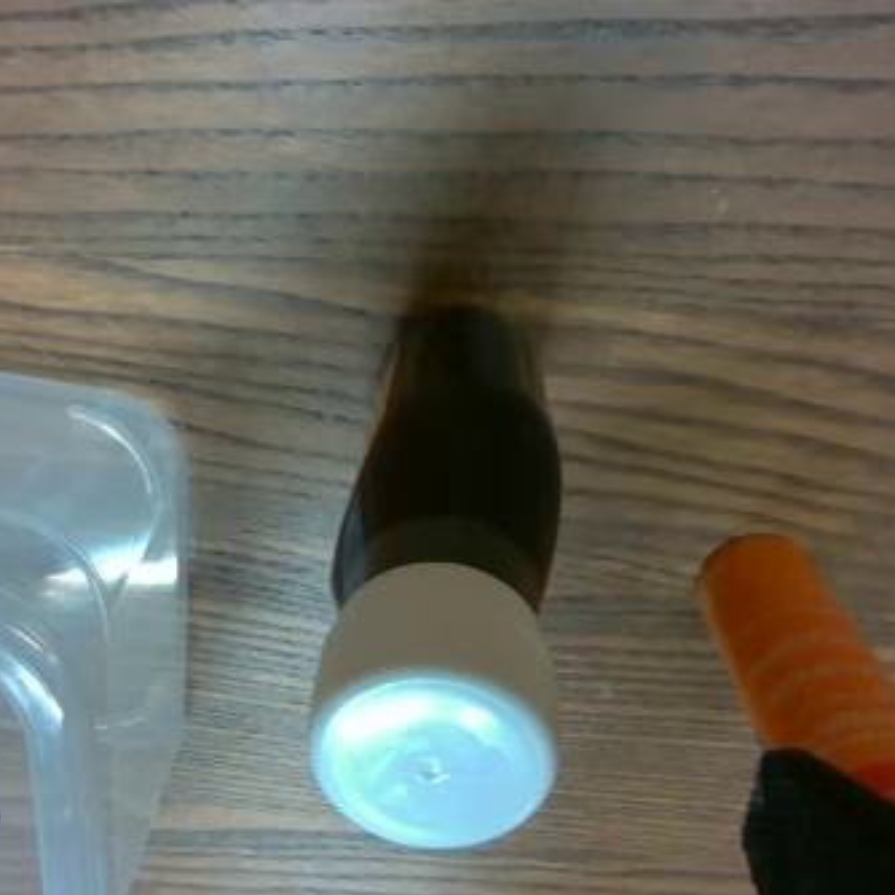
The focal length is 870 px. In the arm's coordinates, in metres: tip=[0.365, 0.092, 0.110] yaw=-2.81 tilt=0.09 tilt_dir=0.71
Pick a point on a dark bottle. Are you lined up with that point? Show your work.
Dark bottle: at (432, 706)
Where the gripper would land: (359, 759)
Gap right in the image ≈ 0.008 m
Gap up in the image ≈ 0.009 m
Image right, in the arm's axes = (cos(yaw), sin(yaw)) = (cos(-2.81), sin(-2.81)) = (-0.946, -0.326)
Image up, in the arm's axes = (-sin(yaw), cos(yaw)) = (0.326, -0.946)
Move = gap right * image right + gap up * image up = 0.008 * (-0.946, -0.326) + 0.009 * (0.326, -0.946) = (-0.005, -0.011) m
New position = tip + move = (0.365, 0.092) + (-0.005, -0.011) = (0.360, 0.081) m
Distance to move = sqrt((-0.005)^2 + (-0.011)^2) = 0.012 m
Lined up (within 0.02 m)? 0.012 < 0.02, so yes
